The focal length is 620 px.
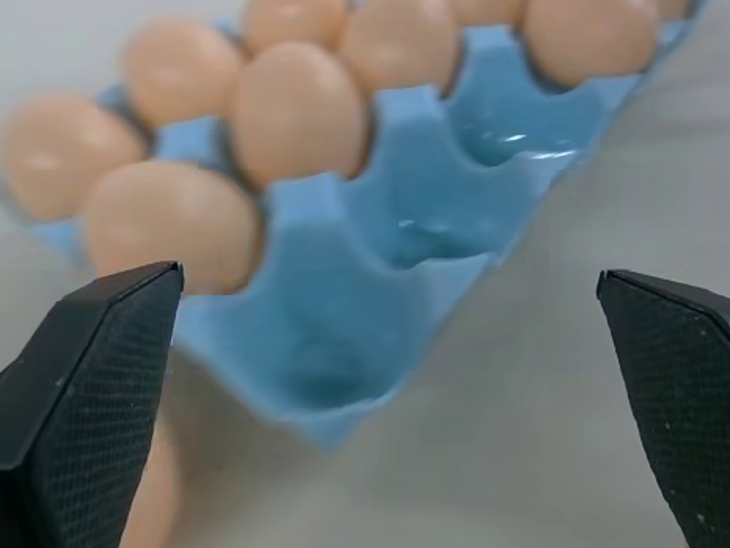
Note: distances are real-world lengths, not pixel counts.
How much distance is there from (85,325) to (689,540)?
78mm

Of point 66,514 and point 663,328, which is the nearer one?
point 66,514

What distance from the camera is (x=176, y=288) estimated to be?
0.099 meters

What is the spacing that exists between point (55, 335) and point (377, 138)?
4.62 inches

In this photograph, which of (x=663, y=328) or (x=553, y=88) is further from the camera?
(x=553, y=88)

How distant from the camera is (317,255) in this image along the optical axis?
148 millimetres

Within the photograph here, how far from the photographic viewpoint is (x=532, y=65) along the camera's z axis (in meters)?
0.214

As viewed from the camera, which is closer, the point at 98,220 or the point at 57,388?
the point at 57,388

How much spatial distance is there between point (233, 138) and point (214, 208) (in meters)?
0.037

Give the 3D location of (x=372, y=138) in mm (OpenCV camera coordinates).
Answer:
(2, -38, 173)

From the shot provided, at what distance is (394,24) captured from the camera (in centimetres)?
18.4

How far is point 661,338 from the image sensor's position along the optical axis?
8.5cm

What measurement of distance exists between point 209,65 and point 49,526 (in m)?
0.146

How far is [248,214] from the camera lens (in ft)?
0.503

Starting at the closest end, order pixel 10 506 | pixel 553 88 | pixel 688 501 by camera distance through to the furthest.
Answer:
pixel 10 506 < pixel 688 501 < pixel 553 88

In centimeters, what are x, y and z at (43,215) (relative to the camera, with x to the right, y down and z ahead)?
(-8.6, -1.6, 16.2)

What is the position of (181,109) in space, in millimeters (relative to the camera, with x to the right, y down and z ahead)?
(-53, -48, 176)

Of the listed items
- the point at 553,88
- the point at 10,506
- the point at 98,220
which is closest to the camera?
the point at 10,506

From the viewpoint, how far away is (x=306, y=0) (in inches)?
7.52

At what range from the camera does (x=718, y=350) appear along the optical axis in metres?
0.073

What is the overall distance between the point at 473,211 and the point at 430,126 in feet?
0.086

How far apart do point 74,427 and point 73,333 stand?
0.037ft

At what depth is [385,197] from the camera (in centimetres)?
17.0
